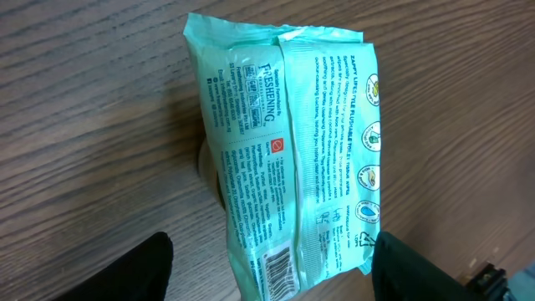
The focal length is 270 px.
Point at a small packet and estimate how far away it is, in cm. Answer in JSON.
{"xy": [288, 86], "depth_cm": 9.6}
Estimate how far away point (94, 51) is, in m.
0.16
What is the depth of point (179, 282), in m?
0.20
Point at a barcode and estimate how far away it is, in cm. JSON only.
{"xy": [279, 267], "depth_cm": 11.7}
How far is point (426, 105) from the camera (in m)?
0.29
